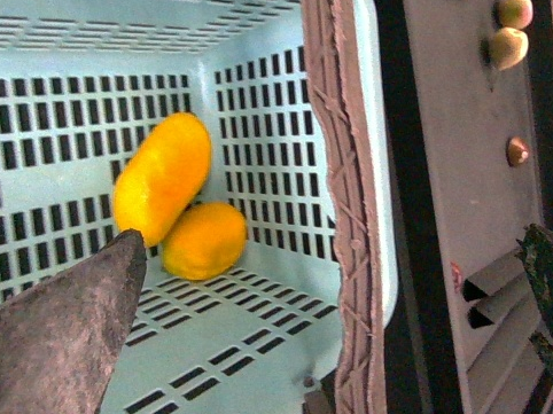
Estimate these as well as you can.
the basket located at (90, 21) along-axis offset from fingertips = 225 mm
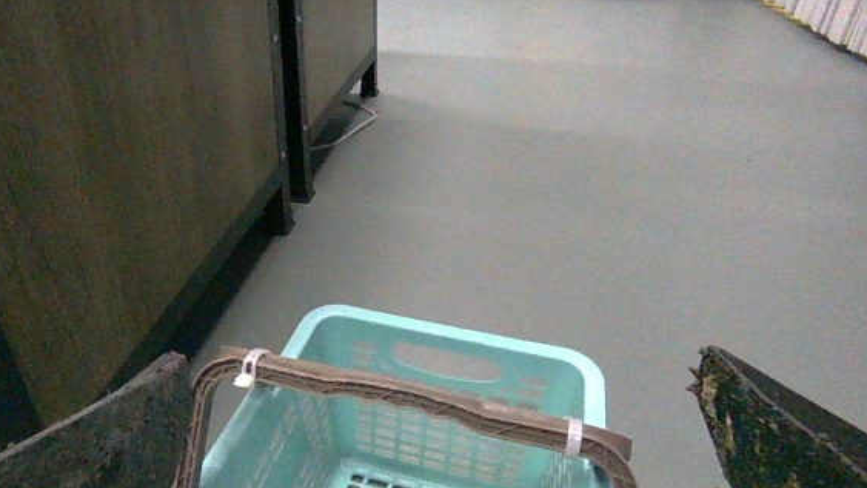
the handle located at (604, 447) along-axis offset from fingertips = 163 mm
